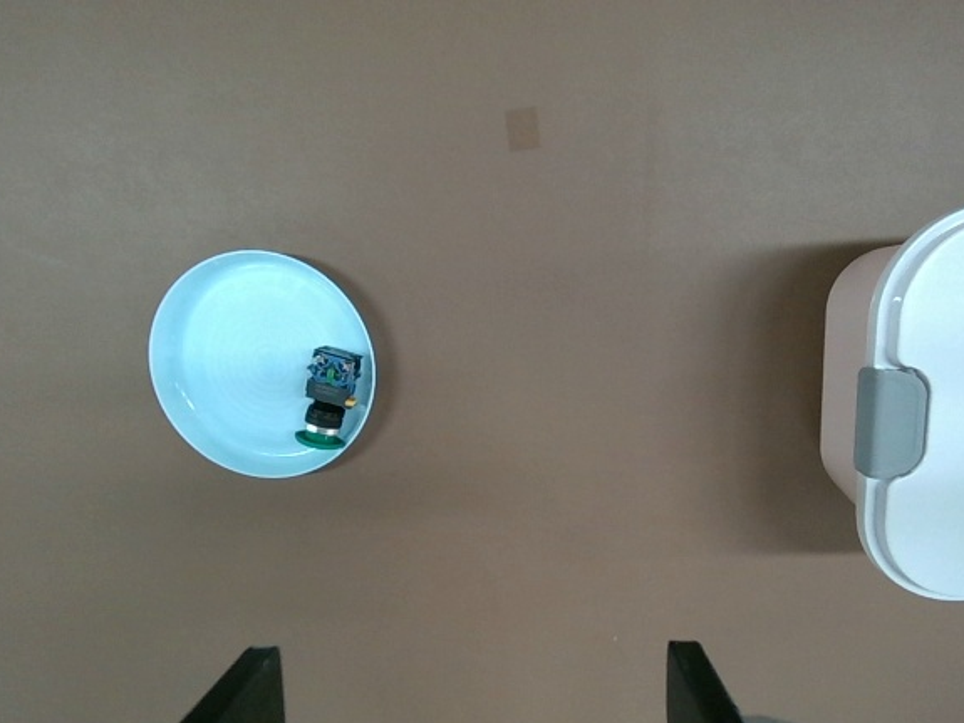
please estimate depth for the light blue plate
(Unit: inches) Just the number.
20.8
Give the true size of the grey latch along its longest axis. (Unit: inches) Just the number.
2.4
